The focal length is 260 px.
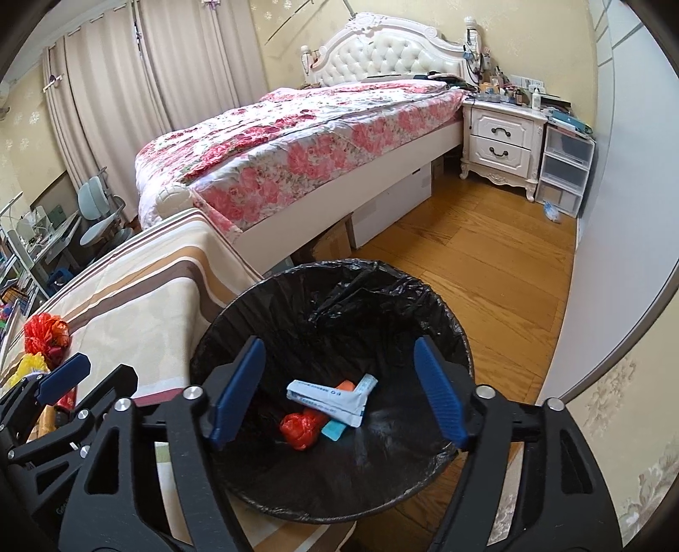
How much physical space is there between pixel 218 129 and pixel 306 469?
4.894 ft

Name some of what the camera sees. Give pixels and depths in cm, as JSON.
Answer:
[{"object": "red crumpled bag", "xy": [301, 429], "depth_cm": 26.9}, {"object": "black-lined bin", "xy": [425, 297], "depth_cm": 25.2}, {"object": "wooden floor", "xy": [488, 255], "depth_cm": 103.5}]

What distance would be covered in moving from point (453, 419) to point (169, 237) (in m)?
0.375

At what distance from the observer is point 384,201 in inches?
45.59

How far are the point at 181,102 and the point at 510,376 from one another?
3303 millimetres

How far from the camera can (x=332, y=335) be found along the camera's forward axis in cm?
30.6

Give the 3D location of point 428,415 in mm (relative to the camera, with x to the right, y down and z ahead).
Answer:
(80, 128, 204)

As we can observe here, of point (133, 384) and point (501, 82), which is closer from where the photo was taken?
point (133, 384)

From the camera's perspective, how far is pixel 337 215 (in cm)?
95.0

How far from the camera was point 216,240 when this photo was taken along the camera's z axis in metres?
0.327

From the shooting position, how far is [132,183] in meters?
1.945

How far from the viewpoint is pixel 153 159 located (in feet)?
3.310

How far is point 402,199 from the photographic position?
1.256 m

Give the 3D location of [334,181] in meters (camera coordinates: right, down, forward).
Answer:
(-0.022, -0.314, 0.855)

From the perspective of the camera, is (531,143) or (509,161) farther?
(509,161)

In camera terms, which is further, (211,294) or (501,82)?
(501,82)

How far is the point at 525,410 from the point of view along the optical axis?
0.203 feet

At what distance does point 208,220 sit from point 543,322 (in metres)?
1.051
